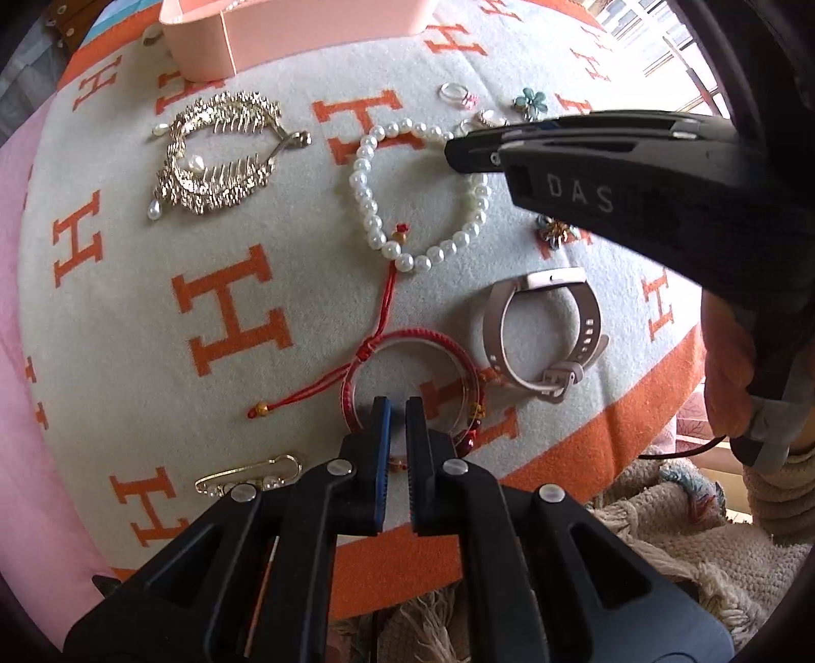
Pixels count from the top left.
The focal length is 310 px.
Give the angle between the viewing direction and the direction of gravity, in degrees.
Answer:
approx. 14 deg
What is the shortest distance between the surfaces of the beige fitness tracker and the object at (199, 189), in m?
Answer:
approx. 0.106 m
